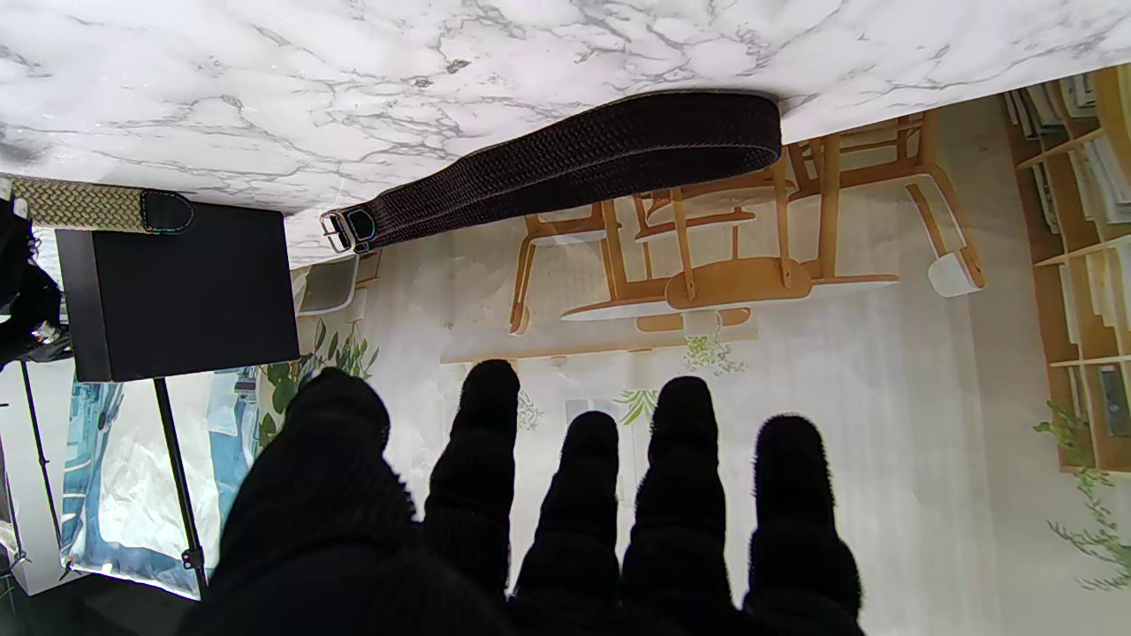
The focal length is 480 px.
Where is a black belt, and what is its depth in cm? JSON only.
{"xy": [657, 140], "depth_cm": 29.3}
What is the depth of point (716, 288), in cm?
64.3
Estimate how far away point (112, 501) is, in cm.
177.2
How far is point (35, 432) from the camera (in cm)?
230.9
